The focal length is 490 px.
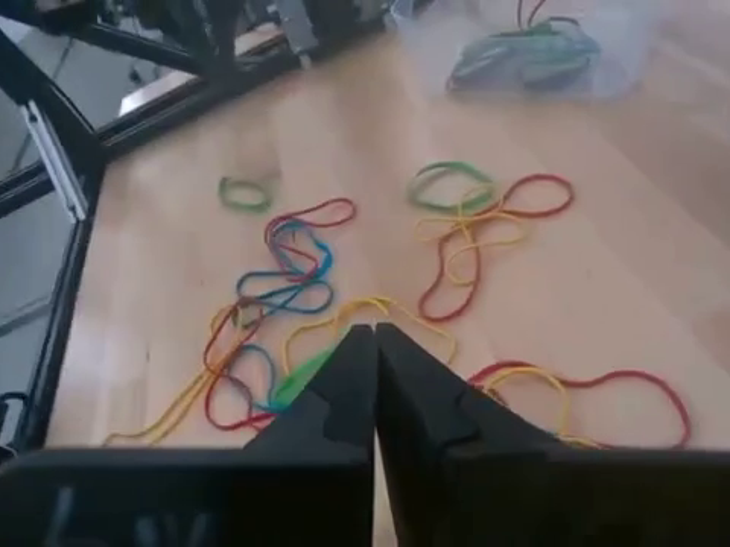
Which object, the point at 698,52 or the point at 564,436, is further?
the point at 698,52

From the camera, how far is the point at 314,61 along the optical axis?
589 millimetres

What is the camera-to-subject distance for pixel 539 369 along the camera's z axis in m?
0.271

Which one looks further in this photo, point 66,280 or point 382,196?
point 66,280

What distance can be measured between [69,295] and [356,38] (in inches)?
17.13

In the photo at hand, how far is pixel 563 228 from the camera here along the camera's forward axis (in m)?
0.326

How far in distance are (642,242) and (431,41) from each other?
1.106ft

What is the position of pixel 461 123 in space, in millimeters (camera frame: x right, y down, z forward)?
(81, -128, 427)

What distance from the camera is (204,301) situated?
39.5cm

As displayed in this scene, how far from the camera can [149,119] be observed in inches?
24.21

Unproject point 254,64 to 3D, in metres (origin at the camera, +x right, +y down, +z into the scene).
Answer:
(-0.135, -0.256, 0.592)

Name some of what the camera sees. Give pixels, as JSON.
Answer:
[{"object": "yellow band", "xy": [367, 307]}]

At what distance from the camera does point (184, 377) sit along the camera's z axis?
1.148 ft

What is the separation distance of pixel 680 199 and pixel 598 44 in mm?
182

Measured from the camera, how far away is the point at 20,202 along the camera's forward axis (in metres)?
0.629

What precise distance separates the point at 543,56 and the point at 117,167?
1.646 feet

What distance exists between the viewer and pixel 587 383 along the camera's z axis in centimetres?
26.0

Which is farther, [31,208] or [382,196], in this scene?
[31,208]
